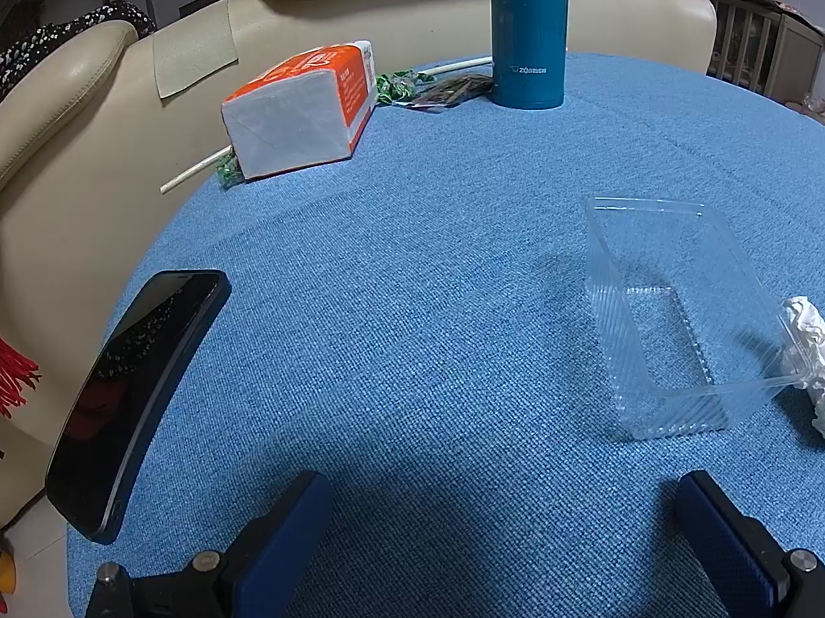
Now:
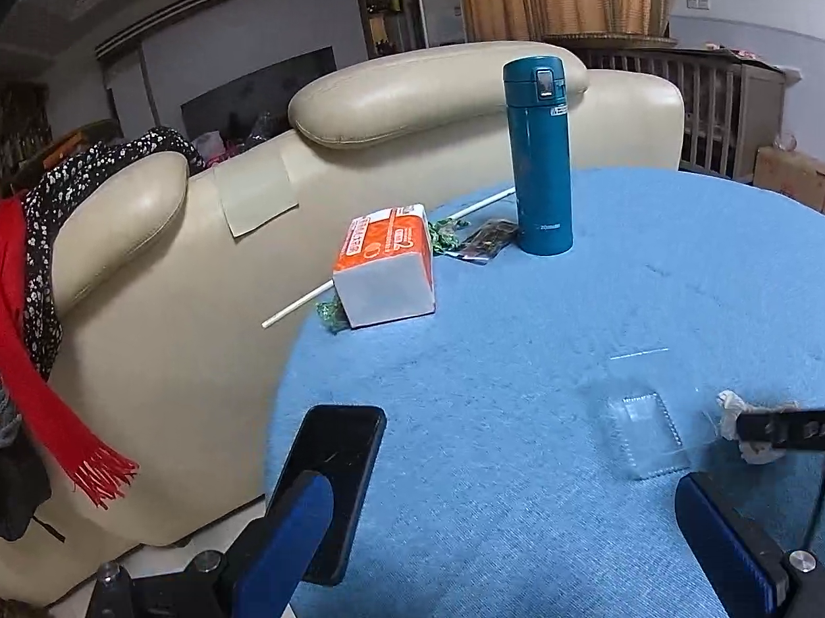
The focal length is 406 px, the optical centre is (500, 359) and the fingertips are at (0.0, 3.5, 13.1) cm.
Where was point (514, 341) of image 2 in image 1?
[450, 192]
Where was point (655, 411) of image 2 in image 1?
[668, 317]
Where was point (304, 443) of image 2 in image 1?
[127, 323]
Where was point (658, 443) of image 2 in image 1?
[670, 374]
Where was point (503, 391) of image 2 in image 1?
[408, 255]
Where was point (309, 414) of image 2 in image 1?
[147, 284]
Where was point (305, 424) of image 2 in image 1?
[137, 298]
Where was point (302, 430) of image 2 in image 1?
[132, 304]
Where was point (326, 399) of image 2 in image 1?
[178, 265]
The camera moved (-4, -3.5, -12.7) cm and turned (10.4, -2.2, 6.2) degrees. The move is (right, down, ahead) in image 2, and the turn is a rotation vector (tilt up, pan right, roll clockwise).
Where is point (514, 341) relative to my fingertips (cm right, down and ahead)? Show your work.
Same point in image 1: (450, 192)
Lens distortion: too large to triangulate
Depth by eye ≈ 34.8 cm
Right of the camera = (x − centre x) × depth / focal length = (514 − 500) × 34.8 / 406 = 1.2 cm
Down from the camera = (y − centre y) × depth / focal length = (341 − 359) × 34.8 / 406 = -1.5 cm
From the fingertips = (right, down, depth) − fingertips = (1.2, -1.5, 34.8) − (0.0, 3.5, 13.1) = (1.2, -5.0, 21.7) cm
Between the fingers? no
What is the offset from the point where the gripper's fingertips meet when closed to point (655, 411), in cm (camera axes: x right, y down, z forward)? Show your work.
Same point in image 1: (668, 317)
Lens distortion: too large to triangulate
Depth by eye ≈ 27.9 cm
Right of the camera ≈ 11.3 cm
Down from the camera ≈ 3.8 cm
From the fingertips = (right, down, depth) − fingertips = (11.3, 3.8, 27.9) − (0.0, 3.5, 13.1) = (11.3, 0.3, 14.8) cm
Between the fingers? no
